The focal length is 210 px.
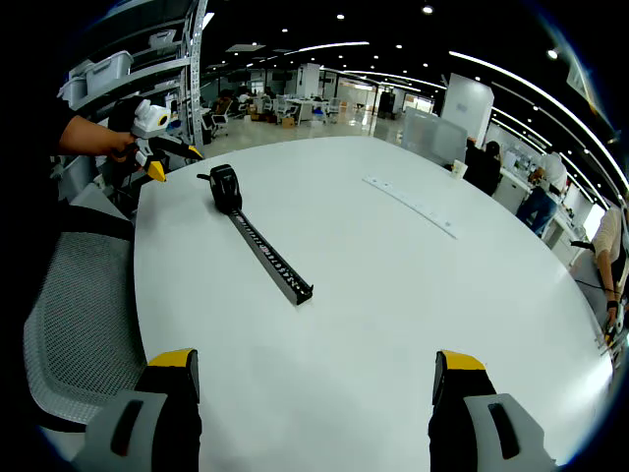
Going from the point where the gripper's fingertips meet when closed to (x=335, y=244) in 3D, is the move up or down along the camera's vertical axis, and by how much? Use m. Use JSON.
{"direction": "up", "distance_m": 0.071}

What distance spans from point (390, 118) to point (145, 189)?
6338 millimetres

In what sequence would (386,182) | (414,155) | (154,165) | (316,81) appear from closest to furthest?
(154,165), (386,182), (414,155), (316,81)

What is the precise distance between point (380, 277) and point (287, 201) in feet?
0.780

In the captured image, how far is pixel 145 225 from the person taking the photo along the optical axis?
0.335 metres

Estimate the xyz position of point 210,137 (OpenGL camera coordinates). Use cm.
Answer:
(-215.4, 228.6, -334.9)

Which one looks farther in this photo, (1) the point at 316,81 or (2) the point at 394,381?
(1) the point at 316,81

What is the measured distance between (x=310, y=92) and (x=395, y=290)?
629.2cm

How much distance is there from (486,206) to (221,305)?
2.540ft

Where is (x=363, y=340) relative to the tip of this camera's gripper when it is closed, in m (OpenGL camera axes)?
(0.048, -0.042, -0.094)

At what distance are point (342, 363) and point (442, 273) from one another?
222 mm

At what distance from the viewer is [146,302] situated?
21.7 cm

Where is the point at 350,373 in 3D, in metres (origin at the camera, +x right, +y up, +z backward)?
(0.035, -0.130, -0.191)

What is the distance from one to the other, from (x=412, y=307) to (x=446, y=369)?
185 millimetres

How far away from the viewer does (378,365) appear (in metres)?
0.198

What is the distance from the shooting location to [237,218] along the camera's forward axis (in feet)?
1.150

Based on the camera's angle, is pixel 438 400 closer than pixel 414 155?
Yes

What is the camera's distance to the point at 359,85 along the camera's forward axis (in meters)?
4.866

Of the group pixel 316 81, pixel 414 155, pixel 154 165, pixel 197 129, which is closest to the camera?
pixel 154 165

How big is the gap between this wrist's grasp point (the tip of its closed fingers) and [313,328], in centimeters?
10.5

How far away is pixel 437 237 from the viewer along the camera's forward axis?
36.6 centimetres

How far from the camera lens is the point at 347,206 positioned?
408 millimetres

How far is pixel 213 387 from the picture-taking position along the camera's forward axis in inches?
6.38

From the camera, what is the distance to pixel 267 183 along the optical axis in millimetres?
458

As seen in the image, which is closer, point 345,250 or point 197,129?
point 345,250

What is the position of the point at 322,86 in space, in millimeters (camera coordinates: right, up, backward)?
(160, 4994, -4878)

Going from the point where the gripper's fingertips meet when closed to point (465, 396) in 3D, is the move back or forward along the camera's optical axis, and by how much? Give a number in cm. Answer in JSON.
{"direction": "back", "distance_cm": 6.9}
